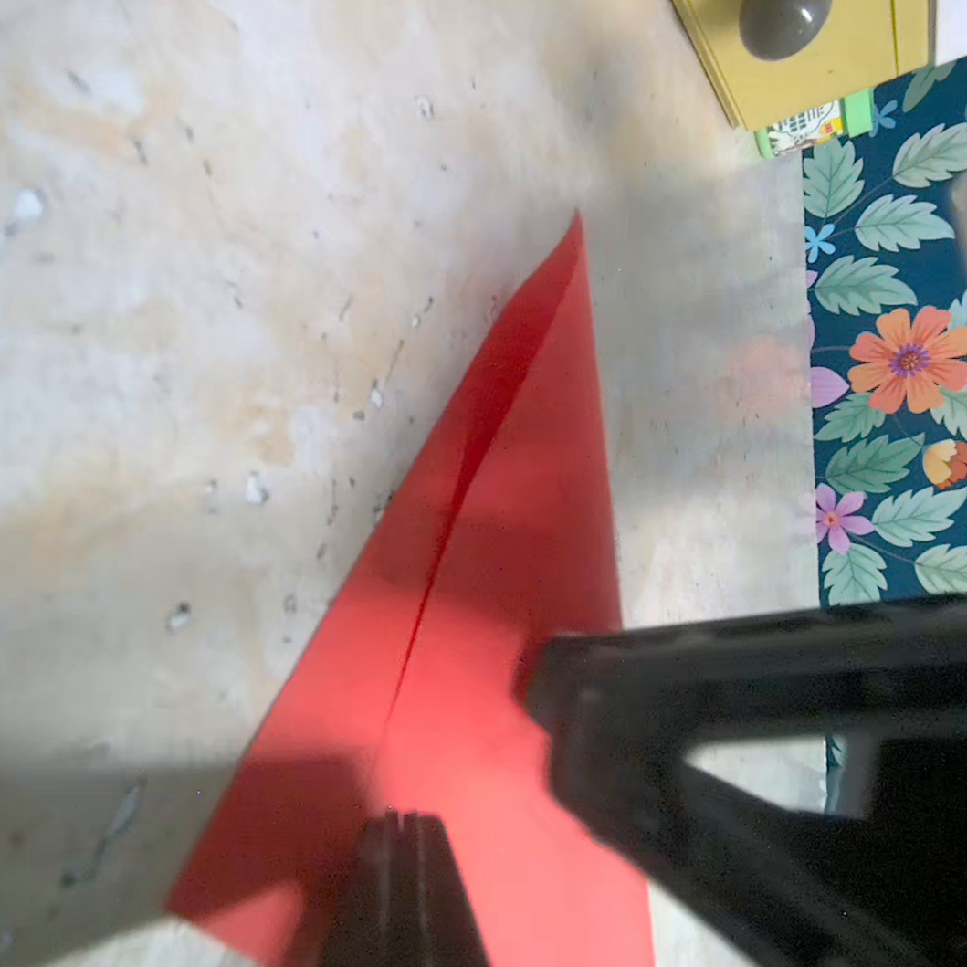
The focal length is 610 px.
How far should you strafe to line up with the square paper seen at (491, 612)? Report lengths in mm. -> right 15 mm
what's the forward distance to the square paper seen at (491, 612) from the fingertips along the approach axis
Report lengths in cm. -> 3.4 cm
